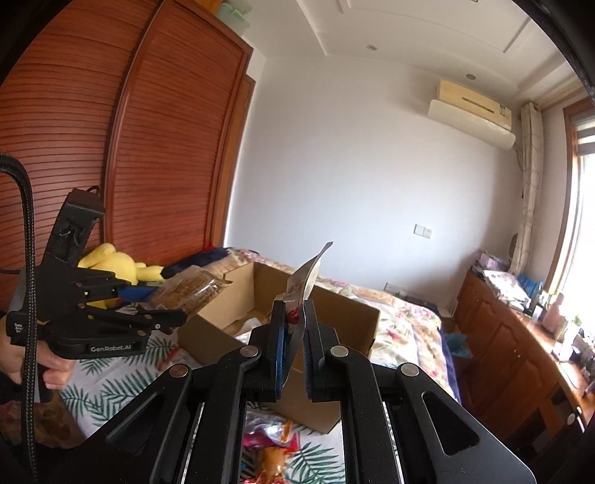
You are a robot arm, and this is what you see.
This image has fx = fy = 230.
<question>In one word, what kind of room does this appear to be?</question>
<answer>Bedroom</answer>
<question>Which of these two is further from the camera: the point at (161, 102), the point seen at (311, 276)?</question>
<answer>The point at (161, 102), by depth.</answer>
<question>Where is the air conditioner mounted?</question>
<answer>High on the white wall</answer>
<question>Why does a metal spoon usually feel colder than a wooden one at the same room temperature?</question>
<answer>Metal conducts heat away from your hand faster than wood does.</answer>
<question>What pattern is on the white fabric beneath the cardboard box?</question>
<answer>It has a pattern of green leaves.</answer>
<question>Between the point at (386, 82) and the point seen at (311, 276), how far is it?</question>
<answer>The distance is about 2.3 m.</answer>
<question>Estimate the camera's range to the point at (247, 157).</question>
<answer>2.3 m from the camera.</answer>
<question>Looking at this photo, what's the depth of the point at (386, 82)?</question>
<answer>1.6 m from the camera.</answer>
